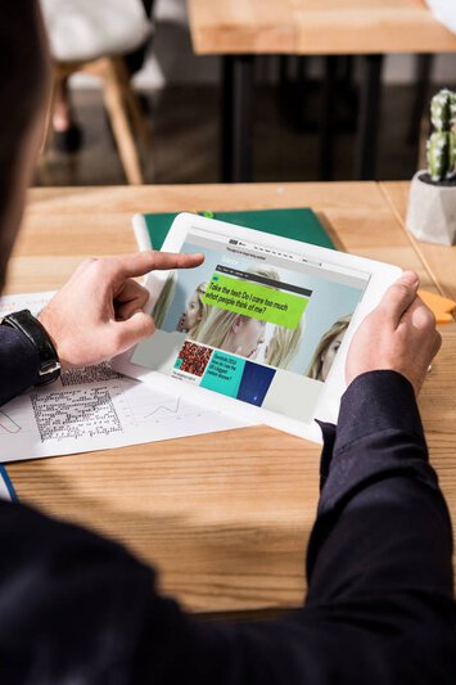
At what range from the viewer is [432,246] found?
1.36 metres

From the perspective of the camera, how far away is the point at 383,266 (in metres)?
1.02

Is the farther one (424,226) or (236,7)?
(236,7)

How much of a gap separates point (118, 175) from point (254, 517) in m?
2.68

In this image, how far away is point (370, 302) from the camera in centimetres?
101

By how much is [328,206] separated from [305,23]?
0.79m

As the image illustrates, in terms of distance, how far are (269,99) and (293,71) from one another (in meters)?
0.20

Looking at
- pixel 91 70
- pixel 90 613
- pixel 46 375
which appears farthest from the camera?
pixel 91 70

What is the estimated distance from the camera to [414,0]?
2260 millimetres

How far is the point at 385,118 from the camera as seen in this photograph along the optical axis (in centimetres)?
392

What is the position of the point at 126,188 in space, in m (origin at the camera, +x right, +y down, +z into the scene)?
(-0.16, -0.25, 1.52)

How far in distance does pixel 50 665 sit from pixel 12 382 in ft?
1.80

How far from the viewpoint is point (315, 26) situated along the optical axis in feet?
6.80

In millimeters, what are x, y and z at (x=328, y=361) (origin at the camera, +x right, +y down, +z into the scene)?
(105, 20, 991)

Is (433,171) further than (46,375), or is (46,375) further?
(433,171)

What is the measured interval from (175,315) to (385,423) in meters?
0.31

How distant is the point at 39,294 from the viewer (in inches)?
47.4

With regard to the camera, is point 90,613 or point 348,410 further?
point 348,410

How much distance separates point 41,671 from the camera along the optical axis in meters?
0.48

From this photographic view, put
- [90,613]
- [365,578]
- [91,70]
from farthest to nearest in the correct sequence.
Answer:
[91,70] > [365,578] > [90,613]

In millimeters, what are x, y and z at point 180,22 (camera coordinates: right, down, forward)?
(-206, -1383, 4100)

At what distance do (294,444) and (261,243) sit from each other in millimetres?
244

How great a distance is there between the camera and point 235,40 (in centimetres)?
208
